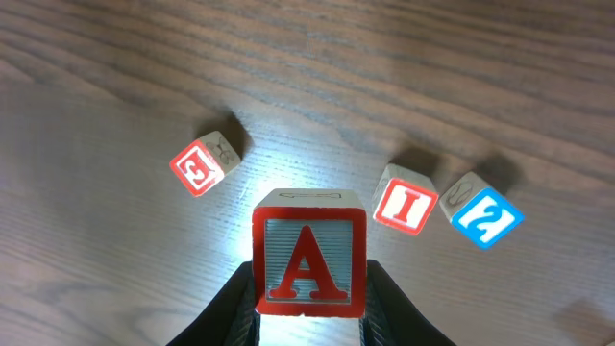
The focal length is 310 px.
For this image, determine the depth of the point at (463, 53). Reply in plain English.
The photo places the point at (463, 53) at a depth of 18.3cm.
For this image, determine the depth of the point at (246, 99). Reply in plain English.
The photo places the point at (246, 99) at a depth of 21.5cm.
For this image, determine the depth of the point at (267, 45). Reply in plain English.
The photo places the point at (267, 45) at a depth of 20.1cm.
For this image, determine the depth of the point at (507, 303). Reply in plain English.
The photo places the point at (507, 303) at a depth of 22.7cm.
